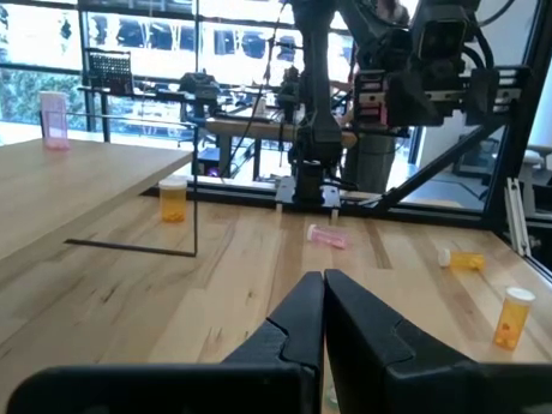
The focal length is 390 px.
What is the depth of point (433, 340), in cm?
6.6
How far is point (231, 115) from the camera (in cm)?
222.1
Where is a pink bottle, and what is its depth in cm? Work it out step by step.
Location: (323, 235)
Edges: (307, 231), (346, 244)
Apparent size = √((346 - 307)² + (244 - 231)²) = 41 px
Real size ≈ 6.6 cm
Depth = focal length · real size / apparent size = 390 · 6.6 / 41 = 62.8 cm
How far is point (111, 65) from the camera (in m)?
3.732
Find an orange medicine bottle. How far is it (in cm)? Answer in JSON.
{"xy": [517, 300], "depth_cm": 38.3}
